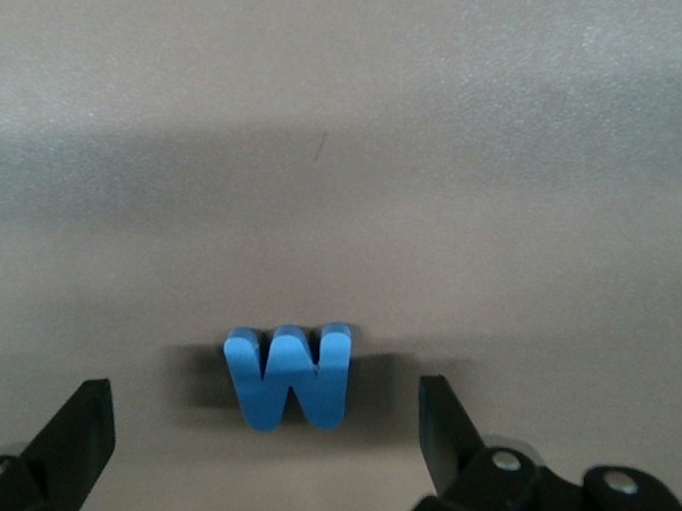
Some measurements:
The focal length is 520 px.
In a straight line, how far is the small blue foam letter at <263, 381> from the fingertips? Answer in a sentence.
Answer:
I'd put it at 0.6 cm.
